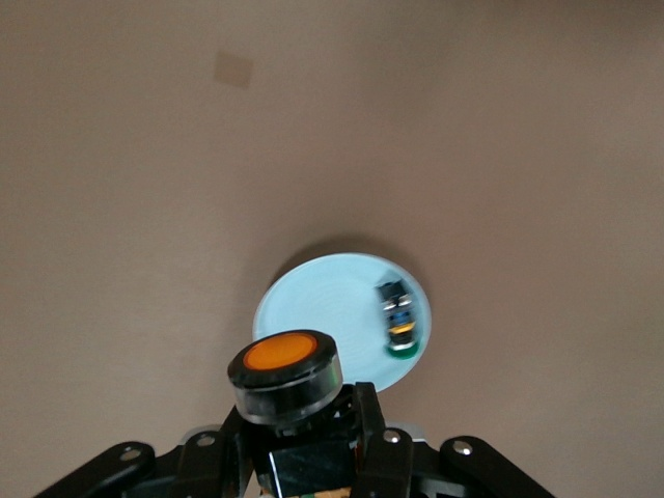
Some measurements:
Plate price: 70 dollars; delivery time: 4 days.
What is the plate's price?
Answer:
70 dollars
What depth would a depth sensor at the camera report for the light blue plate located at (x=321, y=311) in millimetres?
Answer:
429mm.
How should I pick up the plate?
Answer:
By its rim, keeping it level
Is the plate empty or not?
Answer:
Not empty
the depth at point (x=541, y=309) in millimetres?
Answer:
456mm.
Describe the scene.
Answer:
A round, pale blue plate sits on a plain brownish surface with a small multicoloured object near its right side. In front of it, a black gripper holds or sits behind a round black and clear item with an orange top. A small darker square mark is visible on the surface toward the upper left.
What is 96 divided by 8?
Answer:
96 divided by 8 is 12.
